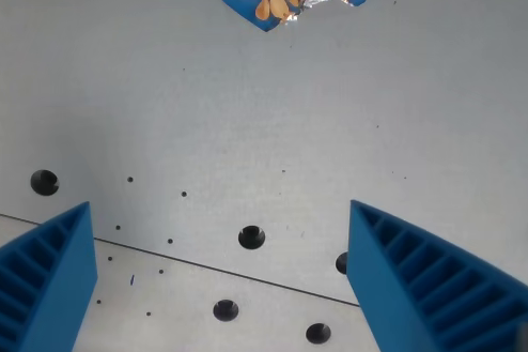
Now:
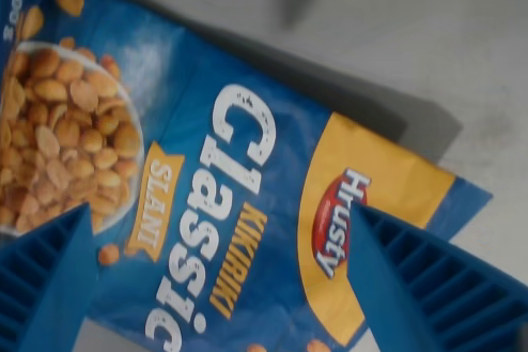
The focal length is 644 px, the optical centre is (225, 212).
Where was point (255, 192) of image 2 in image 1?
out of view
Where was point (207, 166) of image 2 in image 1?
out of view
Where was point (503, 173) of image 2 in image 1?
out of view
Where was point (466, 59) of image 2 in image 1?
out of view
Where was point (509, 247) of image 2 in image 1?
out of view
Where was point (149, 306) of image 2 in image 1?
out of view
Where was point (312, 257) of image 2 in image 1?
out of view
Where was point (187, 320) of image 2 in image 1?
out of view
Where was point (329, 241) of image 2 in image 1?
out of view
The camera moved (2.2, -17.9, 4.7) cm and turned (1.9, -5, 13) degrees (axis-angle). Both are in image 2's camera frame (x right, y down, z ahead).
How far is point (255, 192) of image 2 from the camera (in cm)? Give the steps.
In image 1: out of view, so can't triangulate
Depth by eye ≈ 27.5 cm
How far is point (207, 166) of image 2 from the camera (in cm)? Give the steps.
In image 1: out of view, so can't triangulate
Depth by eye ≈ 27.3 cm
